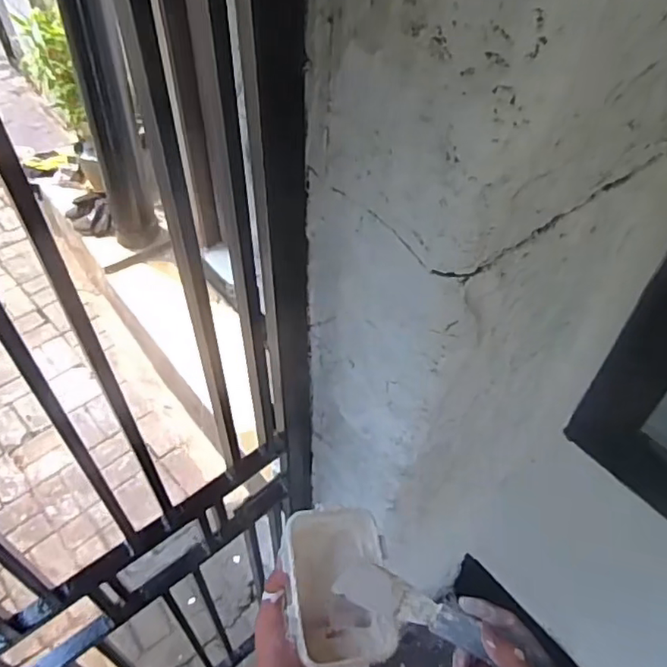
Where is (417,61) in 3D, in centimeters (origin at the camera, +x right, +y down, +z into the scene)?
(6.9, -22.0, 45.4)

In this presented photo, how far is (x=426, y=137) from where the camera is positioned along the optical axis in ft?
1.606

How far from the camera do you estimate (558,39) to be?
388 millimetres

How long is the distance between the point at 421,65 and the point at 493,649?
469mm

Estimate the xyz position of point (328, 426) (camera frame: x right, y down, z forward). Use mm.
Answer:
(-6, 168, 1059)

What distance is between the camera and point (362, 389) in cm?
82.9

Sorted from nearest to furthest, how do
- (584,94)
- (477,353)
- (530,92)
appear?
(530,92), (584,94), (477,353)

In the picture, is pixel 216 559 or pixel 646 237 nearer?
pixel 646 237

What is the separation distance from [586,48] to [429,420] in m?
0.484

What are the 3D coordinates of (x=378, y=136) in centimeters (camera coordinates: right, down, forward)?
(4.5, -18.9, 54.3)

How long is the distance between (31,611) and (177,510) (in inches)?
9.50

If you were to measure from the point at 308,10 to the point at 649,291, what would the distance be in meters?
0.660

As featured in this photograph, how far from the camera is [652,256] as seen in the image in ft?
2.731

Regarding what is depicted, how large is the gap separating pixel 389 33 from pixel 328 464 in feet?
2.836

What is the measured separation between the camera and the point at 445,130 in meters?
0.467

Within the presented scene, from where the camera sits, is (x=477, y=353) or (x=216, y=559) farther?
(x=216, y=559)

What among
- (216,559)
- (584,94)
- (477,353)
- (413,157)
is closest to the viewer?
(584,94)

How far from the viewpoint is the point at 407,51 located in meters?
0.459

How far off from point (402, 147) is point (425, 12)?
0.388 ft

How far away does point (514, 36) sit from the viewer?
0.391 meters

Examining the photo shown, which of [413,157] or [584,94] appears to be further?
[413,157]

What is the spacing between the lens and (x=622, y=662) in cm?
141.1

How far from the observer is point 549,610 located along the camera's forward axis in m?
1.565
